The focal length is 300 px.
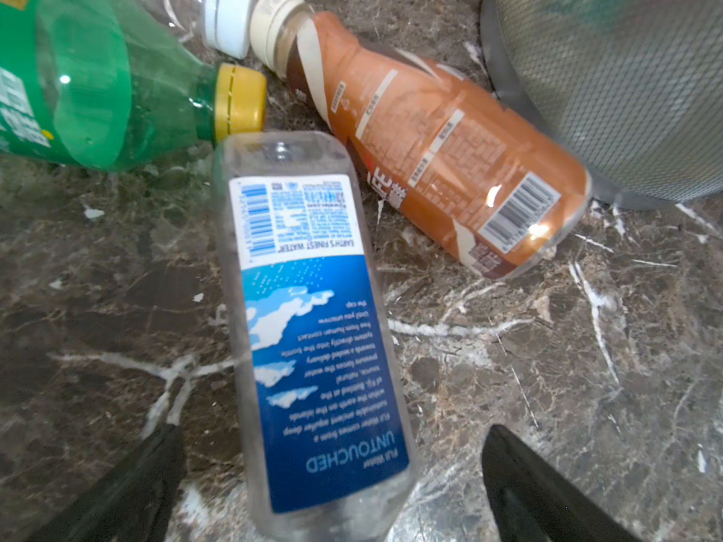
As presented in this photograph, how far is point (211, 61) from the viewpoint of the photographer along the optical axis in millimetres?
154

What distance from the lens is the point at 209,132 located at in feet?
0.371

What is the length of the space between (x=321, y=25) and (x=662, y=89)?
0.167 m

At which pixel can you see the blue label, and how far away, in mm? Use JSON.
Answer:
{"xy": [305, 329], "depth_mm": 88}

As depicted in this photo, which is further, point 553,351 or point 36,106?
point 553,351

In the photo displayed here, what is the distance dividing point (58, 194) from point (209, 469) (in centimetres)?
12.7

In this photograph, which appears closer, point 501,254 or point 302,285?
point 302,285

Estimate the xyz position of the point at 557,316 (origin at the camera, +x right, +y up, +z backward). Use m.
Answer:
(0.114, -0.025, -0.192)

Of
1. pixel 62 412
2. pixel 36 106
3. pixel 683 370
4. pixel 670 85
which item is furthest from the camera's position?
pixel 683 370

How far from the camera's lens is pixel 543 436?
17.1 cm

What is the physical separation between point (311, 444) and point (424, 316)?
9.7 cm

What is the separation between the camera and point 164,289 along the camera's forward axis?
0.125 metres

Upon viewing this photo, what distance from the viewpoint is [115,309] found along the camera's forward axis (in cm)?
11.7

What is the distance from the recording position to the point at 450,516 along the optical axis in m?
0.145

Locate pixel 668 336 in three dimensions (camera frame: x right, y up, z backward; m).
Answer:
(0.197, -0.040, -0.217)

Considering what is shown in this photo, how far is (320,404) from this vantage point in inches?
3.31

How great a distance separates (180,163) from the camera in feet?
0.453

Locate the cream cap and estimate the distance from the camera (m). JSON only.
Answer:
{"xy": [269, 33], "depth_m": 0.141}

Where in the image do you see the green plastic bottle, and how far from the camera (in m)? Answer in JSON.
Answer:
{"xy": [66, 84], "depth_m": 0.083}

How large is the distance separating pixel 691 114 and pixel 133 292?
273 mm
